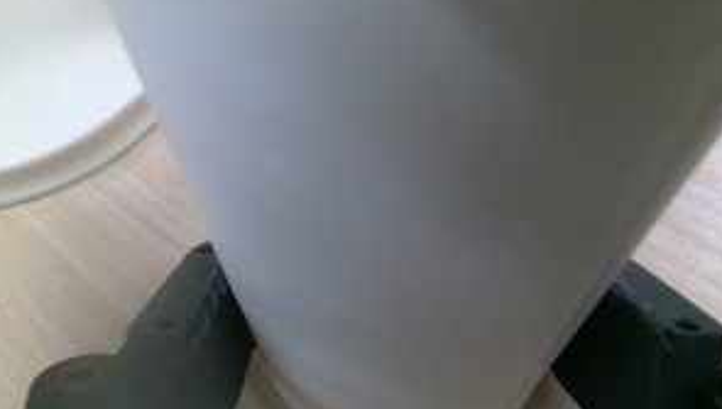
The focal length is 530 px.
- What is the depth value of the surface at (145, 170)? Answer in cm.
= 13.6
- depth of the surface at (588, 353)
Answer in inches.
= 3.1
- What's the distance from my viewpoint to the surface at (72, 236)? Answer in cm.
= 12.4
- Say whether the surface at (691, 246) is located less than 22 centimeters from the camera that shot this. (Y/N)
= Y.
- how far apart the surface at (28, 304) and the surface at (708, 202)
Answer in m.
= 0.163
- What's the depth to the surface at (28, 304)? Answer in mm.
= 114
